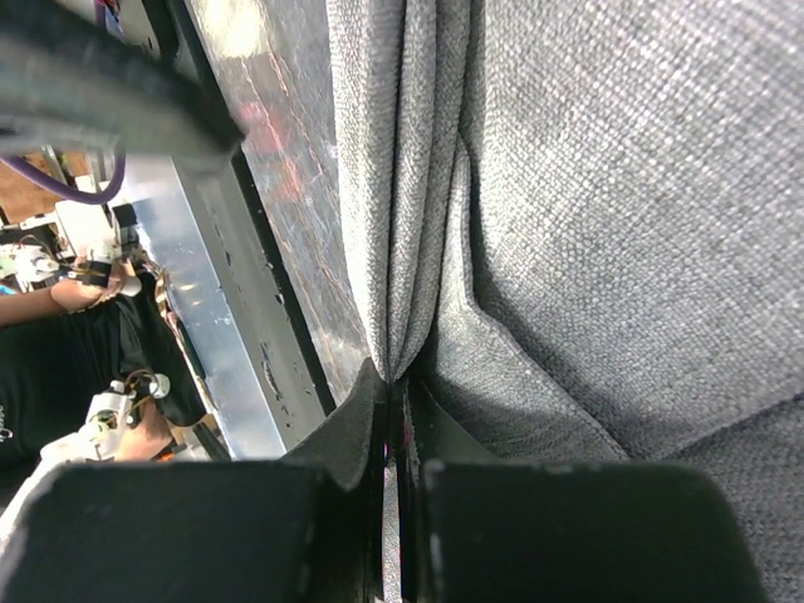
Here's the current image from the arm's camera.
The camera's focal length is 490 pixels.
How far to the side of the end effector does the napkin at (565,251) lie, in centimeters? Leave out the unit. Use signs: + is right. 3.0
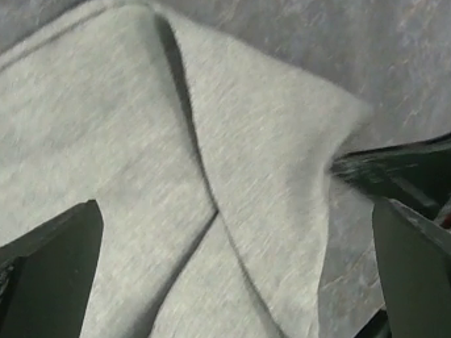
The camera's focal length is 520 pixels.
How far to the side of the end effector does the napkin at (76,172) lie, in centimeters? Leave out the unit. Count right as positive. -8.3
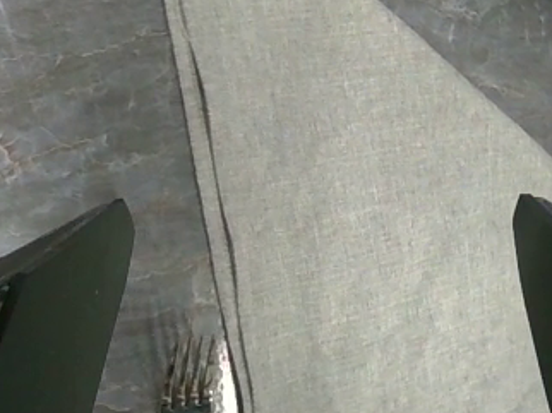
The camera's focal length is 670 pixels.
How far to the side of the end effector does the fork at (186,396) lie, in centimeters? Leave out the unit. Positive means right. -7.2
